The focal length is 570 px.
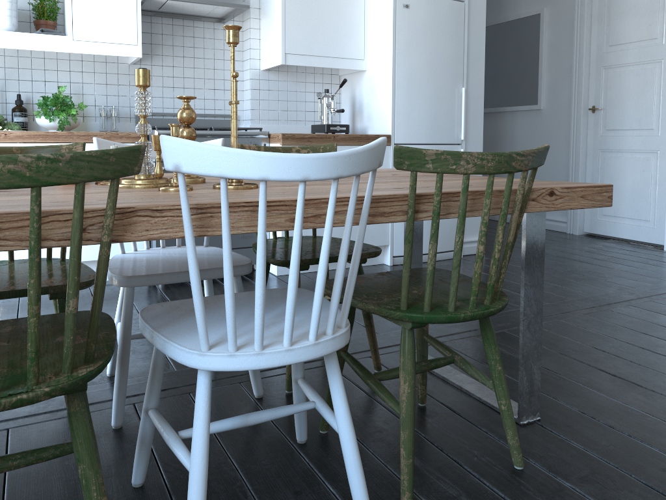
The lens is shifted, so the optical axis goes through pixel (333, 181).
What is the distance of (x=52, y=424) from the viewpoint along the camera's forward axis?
168 centimetres

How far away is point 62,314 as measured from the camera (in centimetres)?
129

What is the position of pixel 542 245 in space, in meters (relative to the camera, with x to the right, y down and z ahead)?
(0.62, 0.19, 1.69)

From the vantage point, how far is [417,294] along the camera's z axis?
1.47 metres

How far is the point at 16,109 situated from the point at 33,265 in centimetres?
299

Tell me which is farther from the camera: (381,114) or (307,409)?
(381,114)

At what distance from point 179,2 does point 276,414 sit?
2.91 meters

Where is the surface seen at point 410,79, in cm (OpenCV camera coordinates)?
(51, -68, 381)

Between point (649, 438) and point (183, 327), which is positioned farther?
point (649, 438)

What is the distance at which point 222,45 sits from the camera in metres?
4.07

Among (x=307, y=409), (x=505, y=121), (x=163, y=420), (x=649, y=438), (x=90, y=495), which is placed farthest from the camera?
(x=505, y=121)

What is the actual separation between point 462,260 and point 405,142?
95 centimetres

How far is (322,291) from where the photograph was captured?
1099 mm

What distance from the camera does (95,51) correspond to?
3.35m

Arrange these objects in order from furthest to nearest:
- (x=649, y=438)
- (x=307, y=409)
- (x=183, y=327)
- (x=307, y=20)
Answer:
(x=307, y=20)
(x=649, y=438)
(x=307, y=409)
(x=183, y=327)

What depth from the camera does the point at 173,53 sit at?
3918 millimetres

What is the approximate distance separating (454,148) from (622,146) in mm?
1785

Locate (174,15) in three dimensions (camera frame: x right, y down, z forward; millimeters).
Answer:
(-1074, -1127, 3884)

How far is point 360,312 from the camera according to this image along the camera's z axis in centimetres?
279

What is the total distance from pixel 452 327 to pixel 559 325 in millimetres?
499

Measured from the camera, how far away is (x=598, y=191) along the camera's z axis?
61.5 inches

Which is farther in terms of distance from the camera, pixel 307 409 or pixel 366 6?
pixel 366 6

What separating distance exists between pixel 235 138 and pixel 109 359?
614 mm
